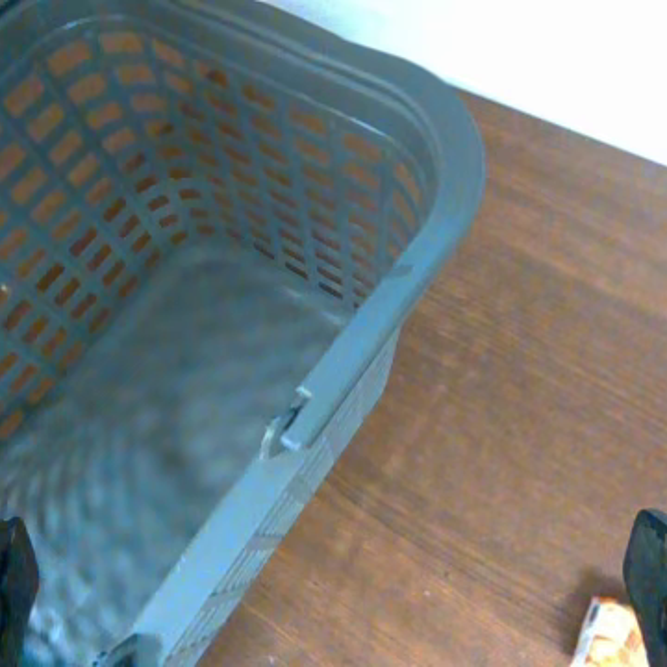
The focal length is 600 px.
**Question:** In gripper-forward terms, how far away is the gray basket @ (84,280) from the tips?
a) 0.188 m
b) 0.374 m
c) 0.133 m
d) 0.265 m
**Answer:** b)

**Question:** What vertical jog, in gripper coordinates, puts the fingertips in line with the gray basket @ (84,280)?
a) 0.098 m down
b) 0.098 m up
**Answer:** a)

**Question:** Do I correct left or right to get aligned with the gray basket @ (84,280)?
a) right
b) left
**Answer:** b)

